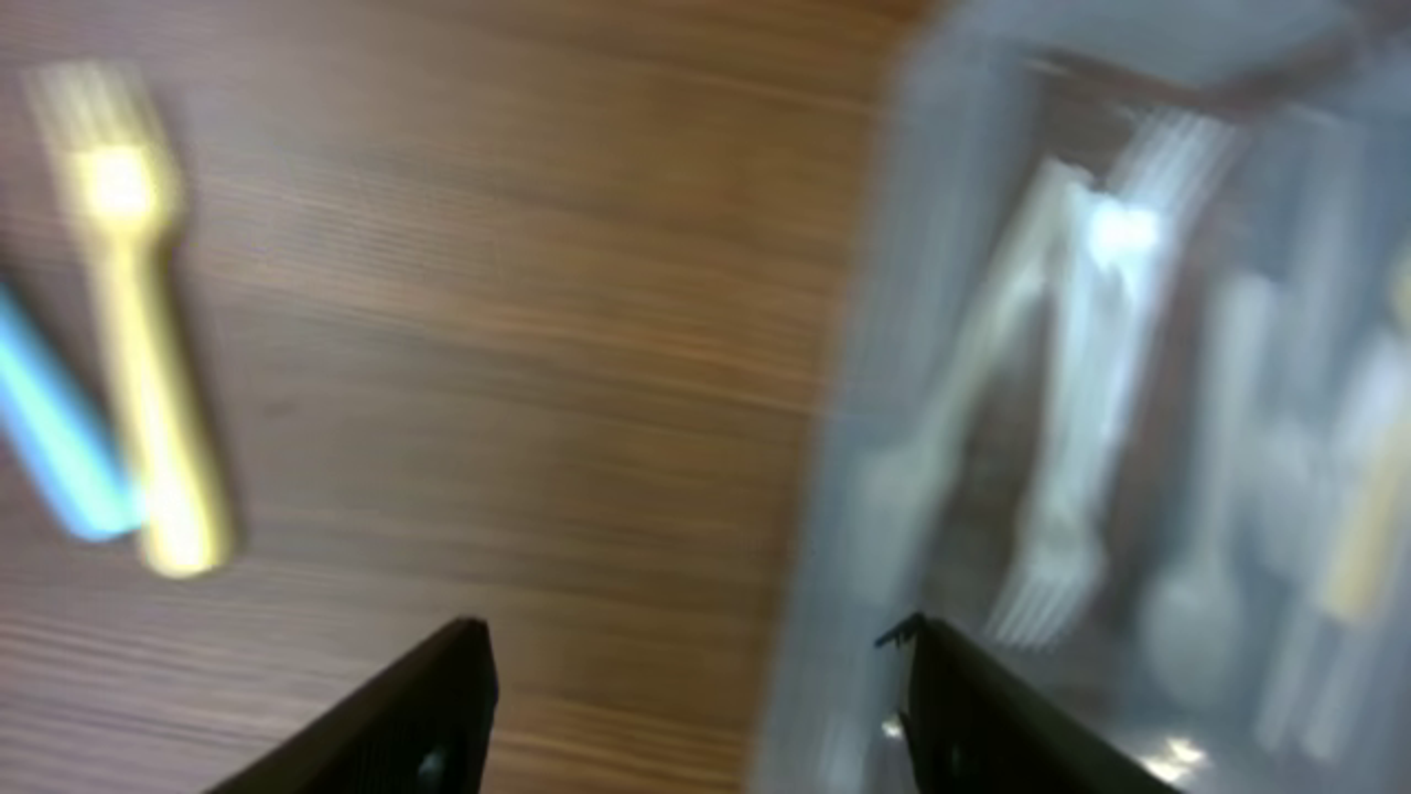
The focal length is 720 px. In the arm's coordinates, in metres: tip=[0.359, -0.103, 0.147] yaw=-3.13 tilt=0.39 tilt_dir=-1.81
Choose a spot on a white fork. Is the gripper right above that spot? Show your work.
White fork: pixel (1169, 173)
Where the gripper would land: (657, 460)
Gap right in the picture: about 0.187 m
Gap up in the picture: about 0.107 m
Picture right, in the arm's axes = (cos(yaw), sin(yaw)) = (cos(-3.13), sin(-3.13)) = (-1.000, -0.012)
Picture up, in the arm's axes = (-sin(yaw), cos(yaw)) = (0.012, -1.000)
Move = gap right * picture right + gap up * picture up = 0.187 * (-1.000, -0.012) + 0.107 * (0.012, -1.000) = (-0.186, -0.109) m
Target = tip + move = (0.359, -0.103) + (-0.186, -0.109) = (0.173, -0.212) m
Distance to move = sqrt((-0.186)^2 + (-0.109)^2) = 0.216 m
Lined up (within 0.02 m)? 0.216 >= 0.02, so no
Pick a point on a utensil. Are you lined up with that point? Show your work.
Utensil: pixel (115, 168)
Where the gripper would land: (657, 460)
Gap right in the picture: about -0.171 m
Gap up in the picture: about 0.094 m
Picture right, in the arm's axes = (cos(yaw), sin(yaw)) = (cos(-3.13), sin(-3.13)) = (-1.000, -0.012)
Picture up, in the arm's axes = (-sin(yaw), cos(yaw)) = (0.012, -1.000)
Move = gap right * picture right + gap up * picture up = -0.171 * (-1.000, -0.012) + 0.094 * (0.012, -1.000) = (0.172, -0.092) m
Target = tip + move = (0.359, -0.103) + (0.172, -0.092) = (0.531, -0.195) m
Distance to move = sqrt(0.172^2 + (-0.092)^2) = 0.195 m
Lined up (within 0.02 m)? 0.195 >= 0.02, so no
